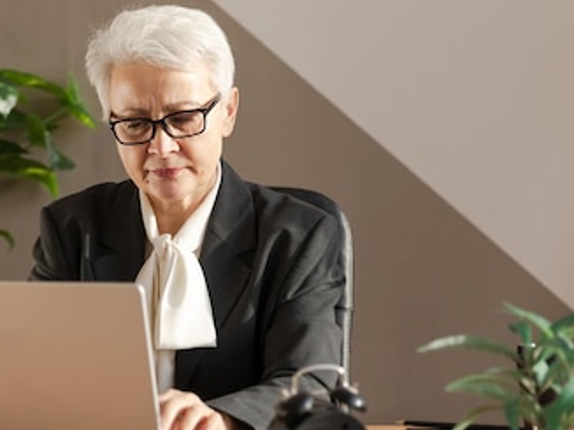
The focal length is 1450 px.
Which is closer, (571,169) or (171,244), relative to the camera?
(171,244)

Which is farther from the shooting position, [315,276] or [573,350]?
[315,276]

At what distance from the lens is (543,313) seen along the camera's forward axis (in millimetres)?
3818

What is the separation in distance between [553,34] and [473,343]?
2264 millimetres

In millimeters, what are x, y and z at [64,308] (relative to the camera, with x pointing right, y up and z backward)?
(-254, -106, -1644)

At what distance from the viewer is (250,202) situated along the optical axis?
242cm

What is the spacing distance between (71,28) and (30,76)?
25 cm

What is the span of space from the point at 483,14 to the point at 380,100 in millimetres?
346

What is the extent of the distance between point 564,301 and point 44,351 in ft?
7.69

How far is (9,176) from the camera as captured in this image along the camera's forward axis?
3959mm

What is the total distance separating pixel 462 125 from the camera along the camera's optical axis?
149 inches

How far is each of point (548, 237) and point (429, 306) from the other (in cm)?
35

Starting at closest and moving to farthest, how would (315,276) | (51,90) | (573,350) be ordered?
(573,350) → (315,276) → (51,90)

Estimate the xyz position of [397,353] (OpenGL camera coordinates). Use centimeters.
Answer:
(29, -36, -385)

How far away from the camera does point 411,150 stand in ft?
12.5

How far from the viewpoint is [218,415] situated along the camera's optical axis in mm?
1912

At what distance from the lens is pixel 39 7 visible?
3920 millimetres

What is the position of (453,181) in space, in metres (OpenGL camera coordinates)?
(0.43, 0.09, -3.81)

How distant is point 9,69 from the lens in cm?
393

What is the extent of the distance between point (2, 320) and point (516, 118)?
7.61ft

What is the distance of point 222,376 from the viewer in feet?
7.56

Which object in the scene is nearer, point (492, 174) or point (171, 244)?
point (171, 244)

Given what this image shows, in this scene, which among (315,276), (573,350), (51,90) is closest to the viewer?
(573,350)
